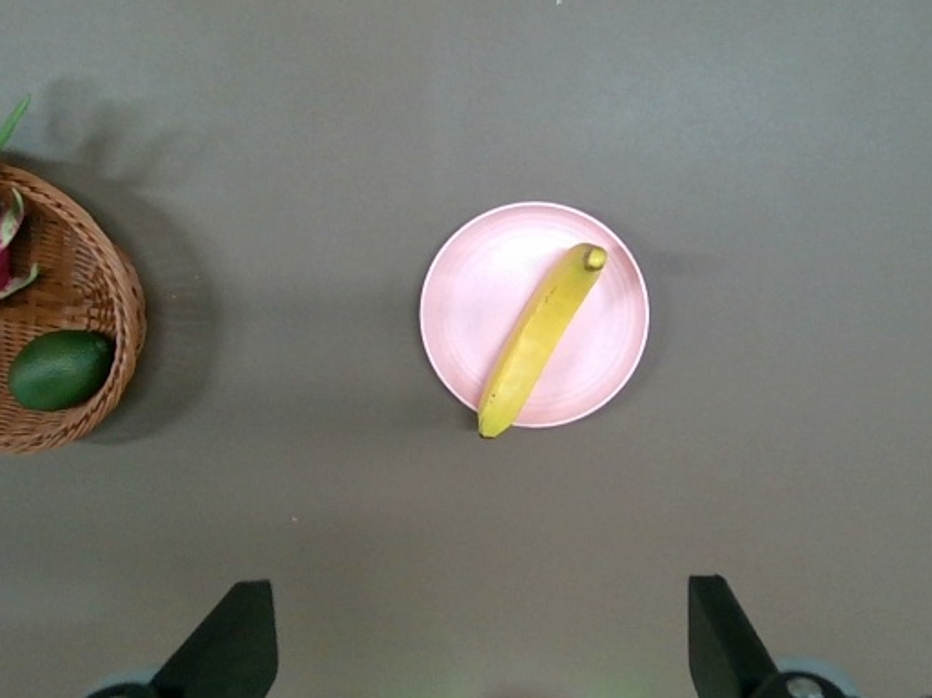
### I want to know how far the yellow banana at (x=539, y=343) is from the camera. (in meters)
Approximately 0.580 m.

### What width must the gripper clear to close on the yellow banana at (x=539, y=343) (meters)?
That'd be about 0.036 m.

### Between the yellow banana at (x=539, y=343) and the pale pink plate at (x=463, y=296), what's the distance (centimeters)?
Best guess: 8.9 cm.

